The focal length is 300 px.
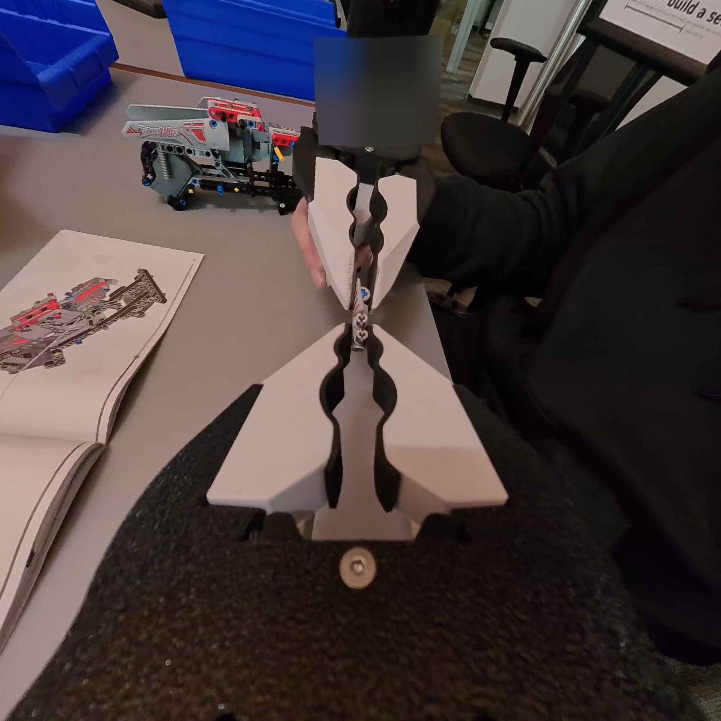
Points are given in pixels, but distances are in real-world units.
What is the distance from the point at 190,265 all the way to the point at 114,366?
0.404 ft

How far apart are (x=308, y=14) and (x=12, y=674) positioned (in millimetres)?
952

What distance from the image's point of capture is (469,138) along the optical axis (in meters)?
1.233

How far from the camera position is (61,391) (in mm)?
194

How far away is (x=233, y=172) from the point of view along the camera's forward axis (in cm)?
33.9

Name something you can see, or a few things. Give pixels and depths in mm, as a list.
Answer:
- grey table (242, 249): 316 mm
- short light-grey Technic beam (359, 326): 145 mm
- open instruction booklet (89, 335): 228 mm

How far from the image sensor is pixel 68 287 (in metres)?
0.252

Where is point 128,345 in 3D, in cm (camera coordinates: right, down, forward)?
(-17.5, -1.1, 22.8)

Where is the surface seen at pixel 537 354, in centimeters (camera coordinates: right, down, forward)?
(15.3, -0.5, 26.1)

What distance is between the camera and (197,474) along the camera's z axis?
6.9cm

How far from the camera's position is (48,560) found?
0.525 ft

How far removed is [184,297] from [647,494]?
386 millimetres

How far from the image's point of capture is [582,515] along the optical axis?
0.747 ft

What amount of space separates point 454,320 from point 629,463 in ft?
0.787

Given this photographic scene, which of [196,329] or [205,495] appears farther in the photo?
[196,329]

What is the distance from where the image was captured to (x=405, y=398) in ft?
0.301

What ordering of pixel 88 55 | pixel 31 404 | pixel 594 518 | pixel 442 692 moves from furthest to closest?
pixel 88 55 > pixel 594 518 > pixel 31 404 > pixel 442 692

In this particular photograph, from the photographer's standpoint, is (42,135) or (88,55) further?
(88,55)
